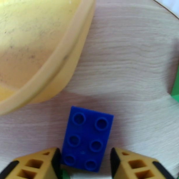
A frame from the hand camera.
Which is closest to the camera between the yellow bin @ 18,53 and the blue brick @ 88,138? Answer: the blue brick
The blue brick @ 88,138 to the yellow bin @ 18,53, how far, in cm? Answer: 11.1cm
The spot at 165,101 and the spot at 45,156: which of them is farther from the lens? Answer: the spot at 165,101
